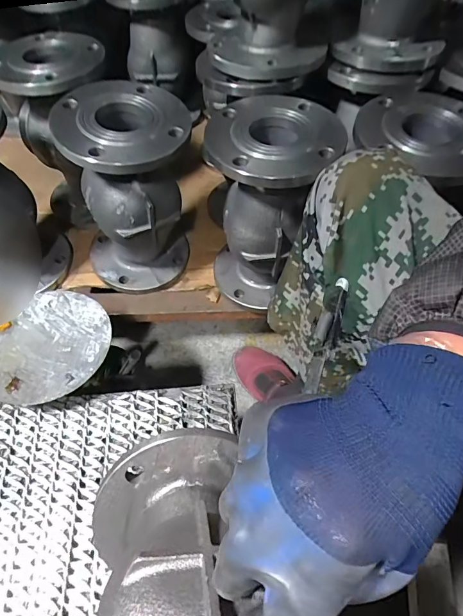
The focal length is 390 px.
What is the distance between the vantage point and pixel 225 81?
1.811 feet

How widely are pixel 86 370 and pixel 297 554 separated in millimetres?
395

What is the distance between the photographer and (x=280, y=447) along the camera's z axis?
0.583 ft

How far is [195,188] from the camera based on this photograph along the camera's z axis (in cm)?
86.9

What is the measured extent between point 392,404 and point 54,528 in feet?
1.369

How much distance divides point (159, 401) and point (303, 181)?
323 mm

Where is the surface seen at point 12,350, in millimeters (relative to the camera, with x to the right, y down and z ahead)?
(-281, 55, 501)

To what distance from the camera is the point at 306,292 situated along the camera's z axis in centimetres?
46.6

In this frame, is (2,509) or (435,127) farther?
(435,127)

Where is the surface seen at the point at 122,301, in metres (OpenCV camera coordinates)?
(-0.189, -0.012, 0.680)

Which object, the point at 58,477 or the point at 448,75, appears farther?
the point at 448,75

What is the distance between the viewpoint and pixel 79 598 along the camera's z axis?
40.0 cm

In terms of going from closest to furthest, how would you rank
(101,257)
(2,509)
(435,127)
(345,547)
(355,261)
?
(345,547)
(355,261)
(2,509)
(435,127)
(101,257)

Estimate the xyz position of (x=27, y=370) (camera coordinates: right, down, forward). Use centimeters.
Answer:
(-25.3, 7.8, 48.5)

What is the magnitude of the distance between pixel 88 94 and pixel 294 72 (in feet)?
0.879

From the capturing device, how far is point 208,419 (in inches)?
19.49

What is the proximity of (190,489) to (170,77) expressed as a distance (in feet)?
2.700

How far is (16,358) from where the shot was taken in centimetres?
49.5

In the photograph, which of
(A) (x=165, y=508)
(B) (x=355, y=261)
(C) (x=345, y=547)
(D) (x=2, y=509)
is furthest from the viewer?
(D) (x=2, y=509)

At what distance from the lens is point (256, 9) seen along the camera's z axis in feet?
1.539

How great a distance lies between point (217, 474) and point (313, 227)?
0.268 metres

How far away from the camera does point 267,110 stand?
49.8cm

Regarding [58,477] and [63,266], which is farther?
[63,266]
